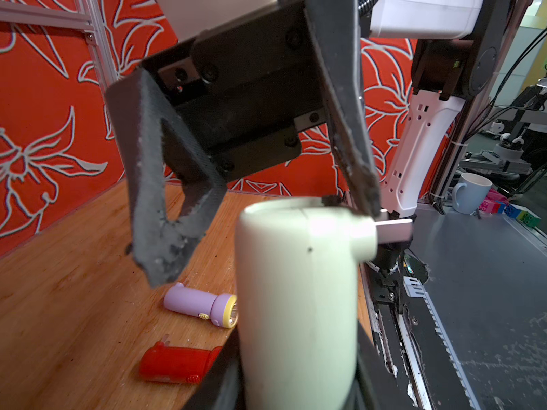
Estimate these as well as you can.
1. Identify the one closer to the camera: the point at (144, 45) or the point at (186, 299).
point at (186, 299)
2. Compute the depth of the point at (244, 311) in camera coordinates. In inches, please.
2.6
3. Can you measure the point at (144, 45) to the point at (244, 311) (inches)?
31.8
4. is the point at (475, 289) closer than 26 in to the camera
Write 1 for yes and 0 for no.
1
